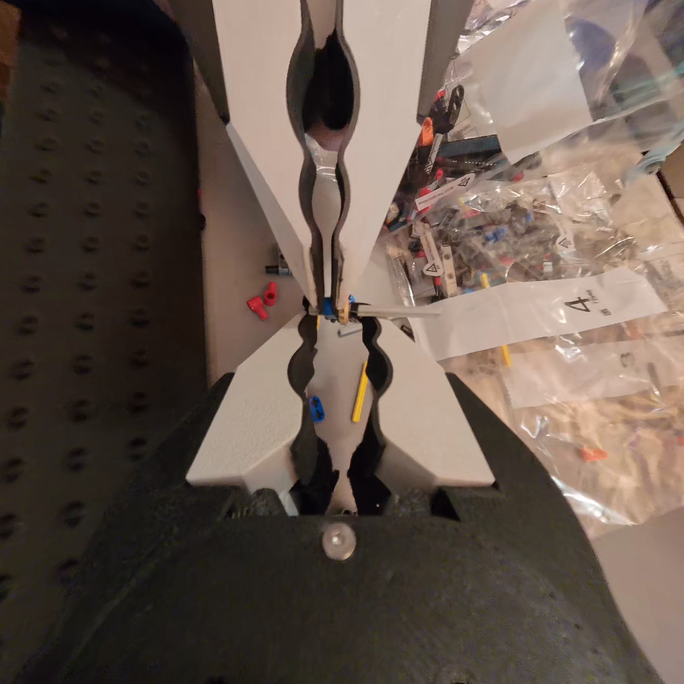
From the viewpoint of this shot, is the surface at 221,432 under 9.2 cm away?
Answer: Yes
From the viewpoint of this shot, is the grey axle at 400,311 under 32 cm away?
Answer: Yes
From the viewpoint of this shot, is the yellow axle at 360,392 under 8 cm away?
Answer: No
